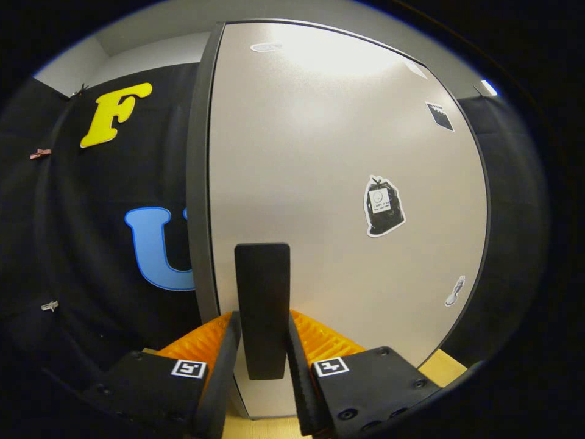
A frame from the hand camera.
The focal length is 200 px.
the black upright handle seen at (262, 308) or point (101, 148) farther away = Point (101, 148).
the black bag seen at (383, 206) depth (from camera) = 17 cm.
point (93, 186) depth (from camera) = 43 cm.
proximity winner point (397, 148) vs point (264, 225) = Point (264, 225).
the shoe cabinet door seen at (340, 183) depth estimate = 16 cm.
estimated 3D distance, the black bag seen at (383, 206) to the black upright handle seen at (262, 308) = 14 cm.
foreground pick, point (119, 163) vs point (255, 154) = Point (255, 154).
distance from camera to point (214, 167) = 14 cm.
